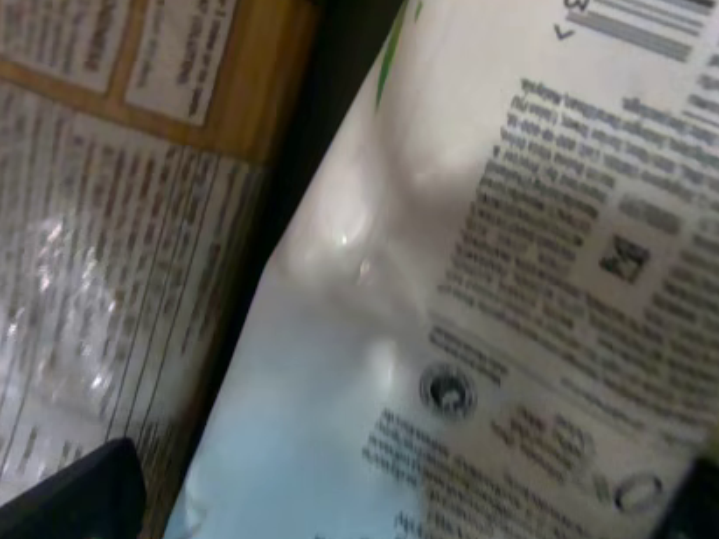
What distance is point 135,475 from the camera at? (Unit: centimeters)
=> Roughly 9.6 centimeters.
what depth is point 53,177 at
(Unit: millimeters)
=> Depth: 89 millimeters.
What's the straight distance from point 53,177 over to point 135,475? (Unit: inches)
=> Just about 2.0 inches.
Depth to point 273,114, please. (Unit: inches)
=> Roughly 3.8 inches.
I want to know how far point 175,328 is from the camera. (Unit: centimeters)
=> Somewhere near 9.8 centimeters.
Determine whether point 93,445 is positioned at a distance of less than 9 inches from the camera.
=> Yep
